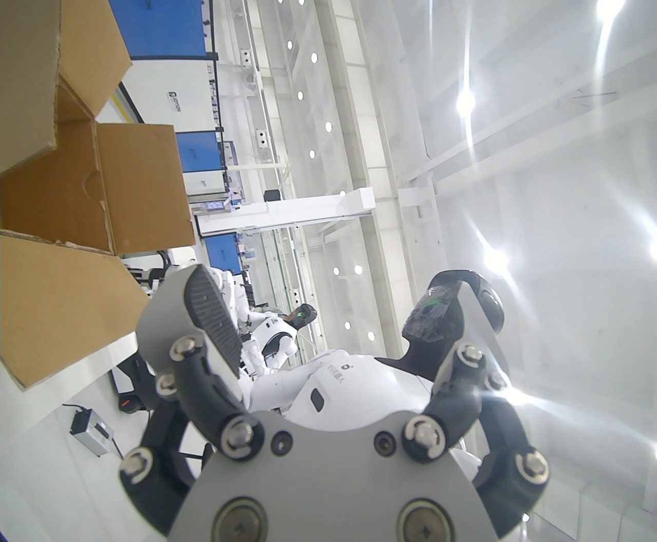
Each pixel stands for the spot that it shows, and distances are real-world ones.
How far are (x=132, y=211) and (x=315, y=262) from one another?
690.2cm

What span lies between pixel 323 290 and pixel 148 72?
5.84m

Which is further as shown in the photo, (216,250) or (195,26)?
(216,250)

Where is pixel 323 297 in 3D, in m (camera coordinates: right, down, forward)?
(-0.364, 0.789, 7.327)

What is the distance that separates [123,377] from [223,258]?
5.21 metres

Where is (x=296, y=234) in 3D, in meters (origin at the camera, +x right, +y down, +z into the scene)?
(-1.156, -1.106, 7.382)

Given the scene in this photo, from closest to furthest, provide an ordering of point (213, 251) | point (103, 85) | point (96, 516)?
point (103, 85)
point (96, 516)
point (213, 251)

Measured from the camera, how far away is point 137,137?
409mm

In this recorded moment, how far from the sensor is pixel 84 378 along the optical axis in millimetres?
463

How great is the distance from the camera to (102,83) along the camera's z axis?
35.3 centimetres

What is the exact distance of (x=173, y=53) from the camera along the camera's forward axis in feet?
7.37

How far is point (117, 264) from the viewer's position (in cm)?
36.2

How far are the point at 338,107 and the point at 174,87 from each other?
3759mm

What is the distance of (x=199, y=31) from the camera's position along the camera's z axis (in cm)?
207.1

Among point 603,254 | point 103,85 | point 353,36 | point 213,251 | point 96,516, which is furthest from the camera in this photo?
point 213,251

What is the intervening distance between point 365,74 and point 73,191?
20.996 feet

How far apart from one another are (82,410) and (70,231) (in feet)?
4.71

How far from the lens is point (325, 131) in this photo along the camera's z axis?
5824mm

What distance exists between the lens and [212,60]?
2.42 meters

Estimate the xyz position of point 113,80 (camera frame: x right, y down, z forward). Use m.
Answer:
(-0.372, -0.318, 0.372)

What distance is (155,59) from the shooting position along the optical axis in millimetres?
2256

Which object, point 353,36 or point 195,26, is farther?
point 353,36

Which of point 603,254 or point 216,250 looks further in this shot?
point 216,250
